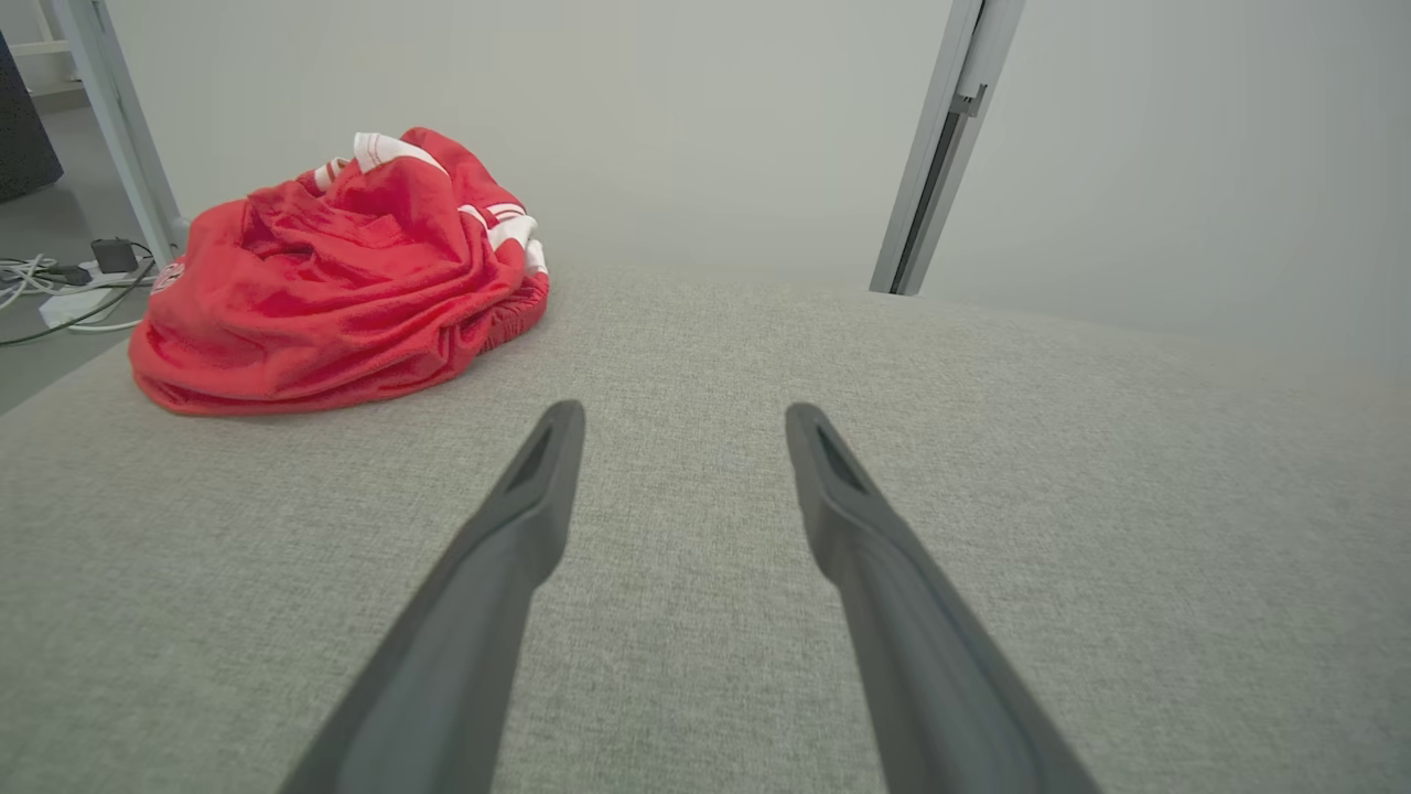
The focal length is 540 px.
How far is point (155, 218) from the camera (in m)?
0.747
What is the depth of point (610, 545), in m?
0.201
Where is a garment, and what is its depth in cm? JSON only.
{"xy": [344, 274], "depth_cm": 25.7}
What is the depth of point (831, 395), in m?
0.287
